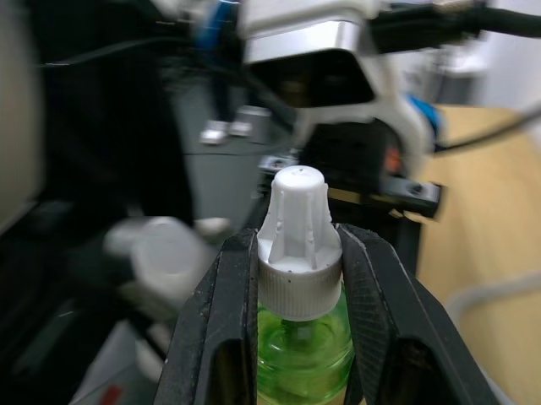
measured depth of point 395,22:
10.3 cm.
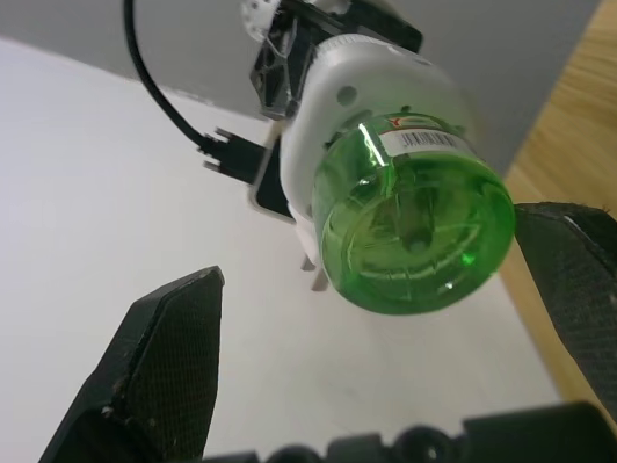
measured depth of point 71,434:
6.4 cm.
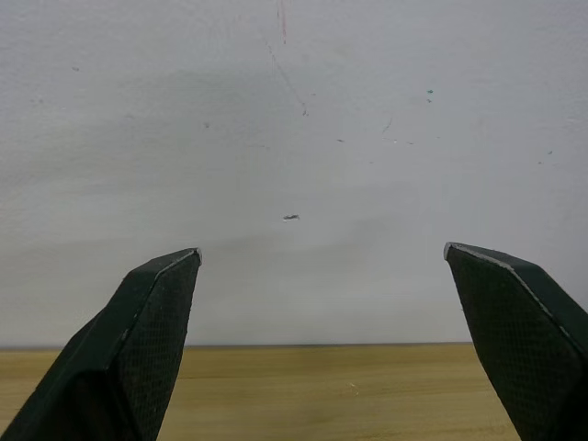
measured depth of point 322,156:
14.6 cm.
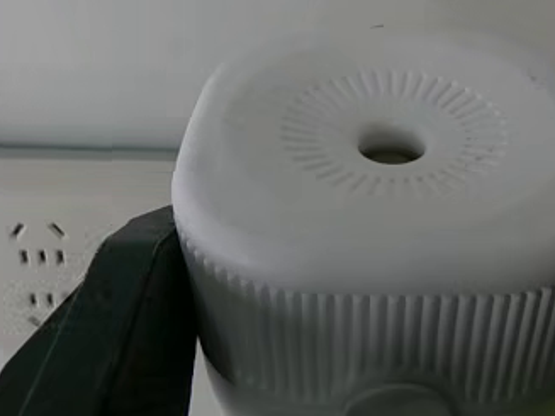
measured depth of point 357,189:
7.7 cm.
